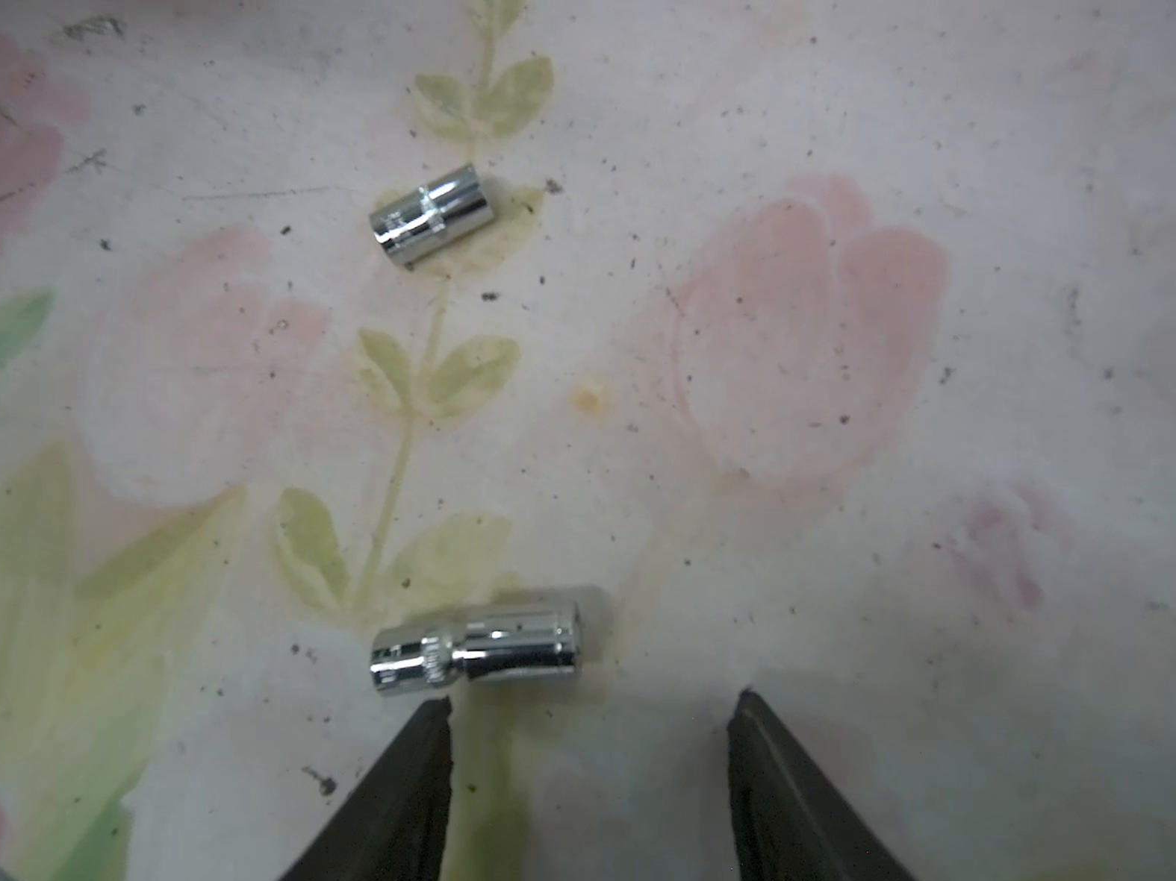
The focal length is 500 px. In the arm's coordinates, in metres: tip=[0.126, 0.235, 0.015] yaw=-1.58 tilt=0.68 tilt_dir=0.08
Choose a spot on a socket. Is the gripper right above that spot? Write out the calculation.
Socket: pixel (476, 650)
Going straight down, the gripper lands at: (588, 717)
Gap right in the image ≈ -0.022 m
Gap up in the image ≈ 0.012 m
Image right, in the arm's axes = (cos(yaw), sin(yaw)) = (cos(-1.58), sin(-1.58)) = (-0.009, -1.000)
Image up, in the arm's axes = (-sin(yaw), cos(yaw)) = (1.000, -0.009)
Move = gap right * image right + gap up * image up = -0.022 * (-0.009, -1.000) + 0.012 * (1.000, -0.009) = (0.012, 0.022) m
New position = tip + move = (0.126, 0.235) + (0.012, 0.022) = (0.138, 0.257) m
Distance to move = sqrt(0.012^2 + 0.022^2) = 0.025 m
Lined up (within 0.02 m)? 0.025 >= 0.02, so no
